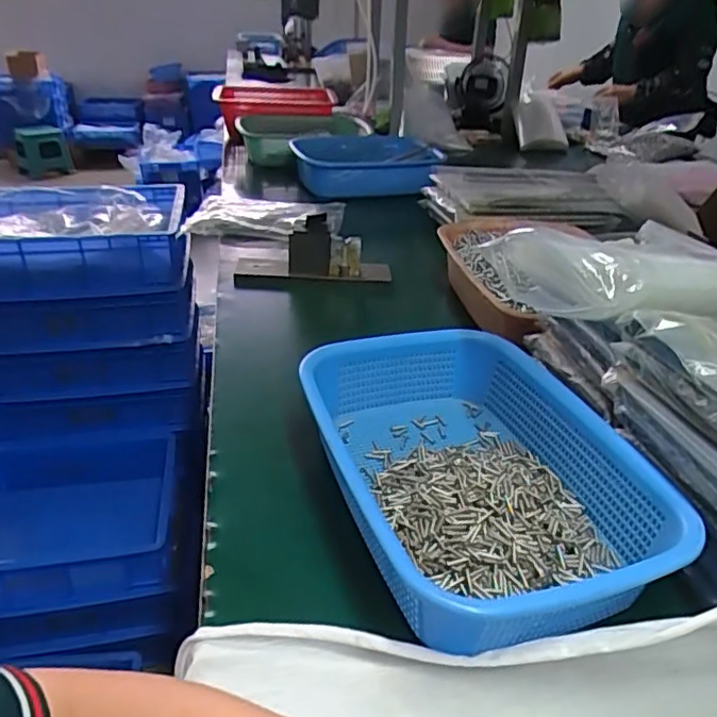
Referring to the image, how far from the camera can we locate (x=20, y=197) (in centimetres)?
120.3

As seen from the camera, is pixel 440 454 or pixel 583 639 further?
pixel 440 454

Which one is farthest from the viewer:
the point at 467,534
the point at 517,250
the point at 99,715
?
the point at 517,250

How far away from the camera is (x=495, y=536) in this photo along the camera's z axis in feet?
1.365

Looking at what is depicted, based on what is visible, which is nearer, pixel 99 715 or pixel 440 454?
pixel 99 715

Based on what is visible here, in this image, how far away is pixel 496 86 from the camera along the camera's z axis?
1531 mm

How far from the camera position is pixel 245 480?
0.496m

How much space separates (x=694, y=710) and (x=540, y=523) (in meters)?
0.137

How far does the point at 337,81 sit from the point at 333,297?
3.891 feet

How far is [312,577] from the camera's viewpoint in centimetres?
40.7

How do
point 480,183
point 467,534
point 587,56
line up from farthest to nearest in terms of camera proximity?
point 587,56 > point 480,183 > point 467,534

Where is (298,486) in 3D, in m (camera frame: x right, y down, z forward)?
(-0.049, 0.104, 0.492)

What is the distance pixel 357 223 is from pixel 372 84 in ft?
2.385

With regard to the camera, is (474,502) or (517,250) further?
(517,250)

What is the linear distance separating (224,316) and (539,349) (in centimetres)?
36.4

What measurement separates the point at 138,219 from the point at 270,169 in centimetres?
30.9

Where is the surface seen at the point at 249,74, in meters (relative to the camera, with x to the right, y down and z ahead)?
(-0.483, -1.255, 2.678)

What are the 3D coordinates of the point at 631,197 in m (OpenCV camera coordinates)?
(0.421, -0.249, 0.933)

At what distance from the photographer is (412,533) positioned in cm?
42.8

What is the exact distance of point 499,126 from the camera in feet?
5.050

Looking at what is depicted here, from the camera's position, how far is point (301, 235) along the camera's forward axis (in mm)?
785

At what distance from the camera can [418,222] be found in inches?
42.01

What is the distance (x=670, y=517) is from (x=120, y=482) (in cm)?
107.3
